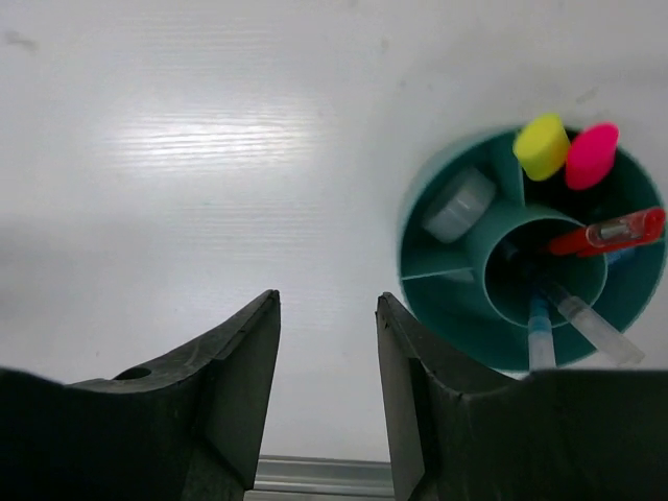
Work out how far the spot at pixel column 138, row 267 is from the camera's viewpoint.

36.1 centimeters.

the depth at the spot at pixel column 173, row 26?

30.2 centimeters.

Which has the larger distance to the camera, the spot at pixel column 637, row 62 or the spot at pixel column 195, row 302?

The spot at pixel column 195, row 302.

For this image, determine the depth of the spot at pixel column 173, row 422.

6.0 centimeters.

How far does the camera sit from the spot at pixel column 572, row 181?

21.0 centimeters.

Give the depth of the spot at pixel column 511, row 227 relative to the camera.

20.4 centimeters.

I need the actual distance from the spot at pixel column 173, row 422 to the spot at pixel column 637, row 62, not the on-screen one.

35.3 centimeters.

